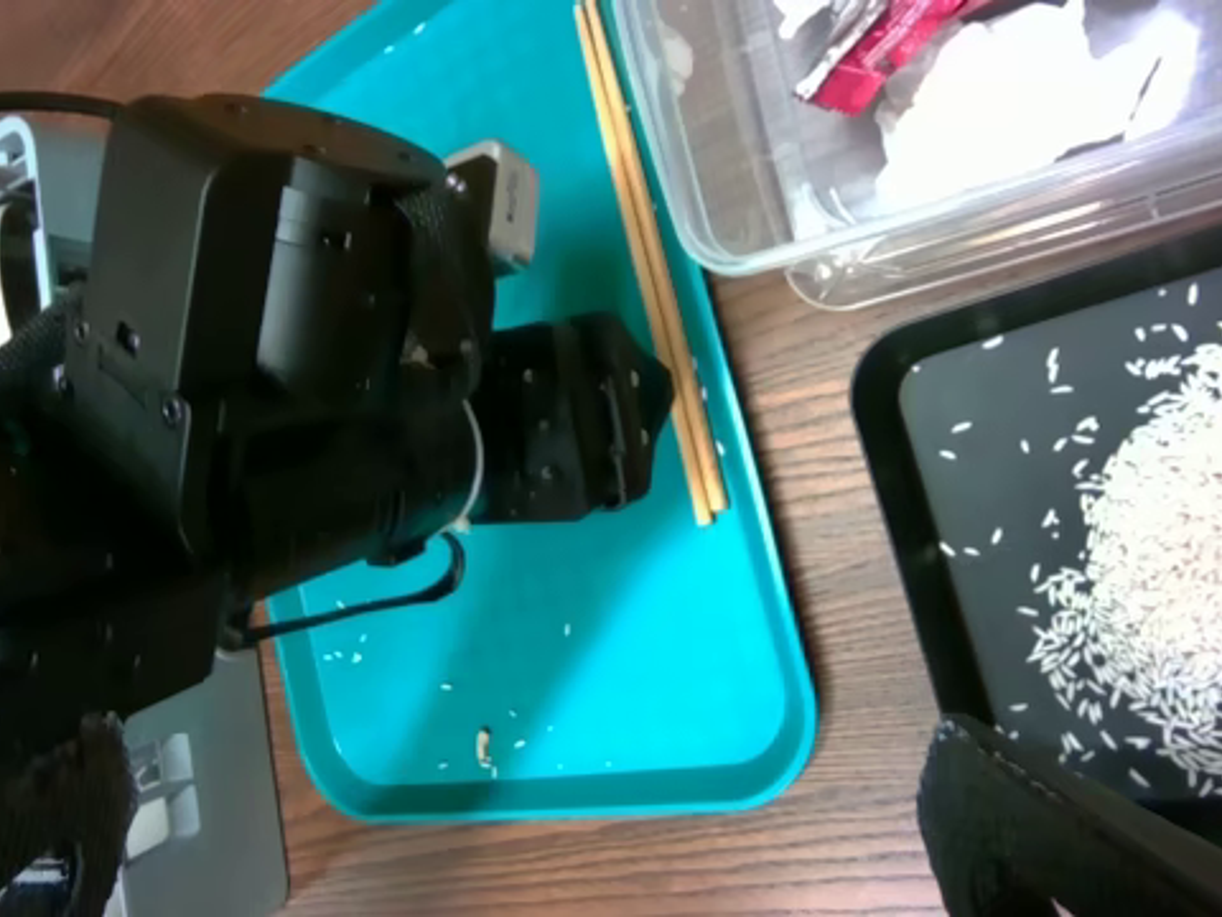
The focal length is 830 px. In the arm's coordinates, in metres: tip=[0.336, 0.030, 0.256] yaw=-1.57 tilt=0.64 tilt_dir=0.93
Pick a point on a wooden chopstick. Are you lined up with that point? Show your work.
Wooden chopstick: at (622, 151)
Where the gripper would land if it went straight down: (875, 510)
Error right in the picture ≈ -0.109 m
Error up in the picture ≈ 0.152 m
Picture right, in the arm's axes = (cos(yaw), sin(yaw)) = (cos(-1.57), sin(-1.57)) = (0.001, -1.000)
Picture up, in the arm's axes = (-sin(yaw), cos(yaw)) = (1.000, 0.001)
Move = error right * picture right + error up * picture up = -0.109 * (0.001, -1.000) + 0.152 * (1.000, 0.001) = (0.152, 0.109) m
New position = tip + move = (0.336, 0.030) + (0.152, 0.109) = (0.488, 0.139) m
Distance to move = sqrt(0.152^2 + 0.109^2) = 0.187 m
Lined up (within 0.02 m)? 0.187 >= 0.02, so no
